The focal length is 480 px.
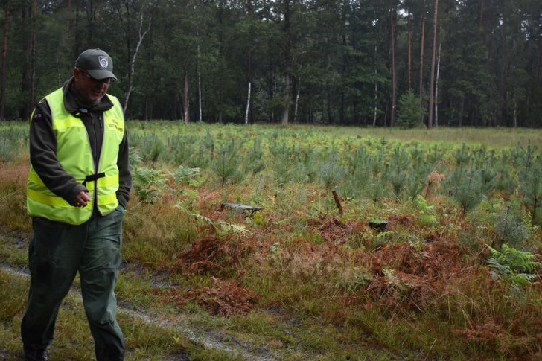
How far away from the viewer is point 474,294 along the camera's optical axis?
441cm

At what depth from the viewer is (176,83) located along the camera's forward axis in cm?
4501

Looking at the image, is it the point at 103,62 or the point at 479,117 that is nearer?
the point at 103,62

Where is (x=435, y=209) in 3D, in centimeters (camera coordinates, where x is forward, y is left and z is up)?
(714, -246, -43)

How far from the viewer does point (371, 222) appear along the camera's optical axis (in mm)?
6110

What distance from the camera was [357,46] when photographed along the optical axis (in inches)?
1990

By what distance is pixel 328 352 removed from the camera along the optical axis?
3.89 m

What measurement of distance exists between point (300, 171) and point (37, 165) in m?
6.20

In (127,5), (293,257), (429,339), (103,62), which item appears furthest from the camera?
(127,5)

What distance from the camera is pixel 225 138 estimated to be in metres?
18.5

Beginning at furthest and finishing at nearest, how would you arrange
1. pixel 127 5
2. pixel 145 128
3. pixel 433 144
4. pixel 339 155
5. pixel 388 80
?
pixel 388 80, pixel 127 5, pixel 145 128, pixel 433 144, pixel 339 155

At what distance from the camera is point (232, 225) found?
5900mm

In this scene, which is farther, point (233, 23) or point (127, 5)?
point (233, 23)

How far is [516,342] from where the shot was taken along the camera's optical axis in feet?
12.5

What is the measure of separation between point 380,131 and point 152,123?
15545 millimetres

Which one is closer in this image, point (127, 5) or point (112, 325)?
point (112, 325)

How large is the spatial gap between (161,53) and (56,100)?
1609 inches

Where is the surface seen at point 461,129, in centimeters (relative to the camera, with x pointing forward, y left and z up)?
(3413, -1362, 368)

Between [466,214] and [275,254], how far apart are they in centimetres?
285

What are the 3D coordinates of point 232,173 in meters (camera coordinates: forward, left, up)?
(8.80, 0.71, 0.12)

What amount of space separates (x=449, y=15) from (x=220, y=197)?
42.3 metres

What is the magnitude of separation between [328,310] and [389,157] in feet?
32.5

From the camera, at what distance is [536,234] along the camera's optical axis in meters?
5.79
